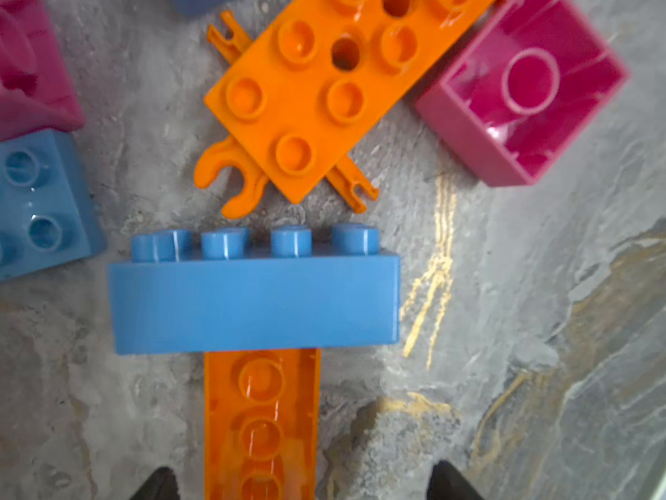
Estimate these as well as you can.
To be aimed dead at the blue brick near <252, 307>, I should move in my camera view up.
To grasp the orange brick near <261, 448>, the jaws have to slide left.
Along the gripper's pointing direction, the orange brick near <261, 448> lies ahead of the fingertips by 1.6 cm.
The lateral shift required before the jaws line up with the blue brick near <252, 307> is 1.0 cm to the left.
